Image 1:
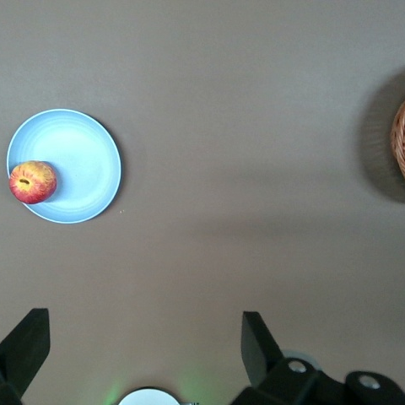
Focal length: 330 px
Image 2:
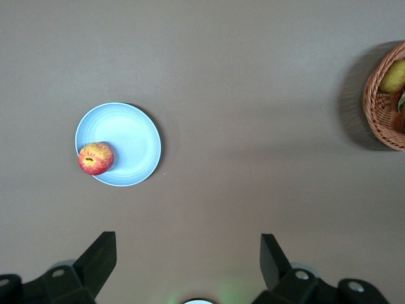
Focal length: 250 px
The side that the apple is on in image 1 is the left.
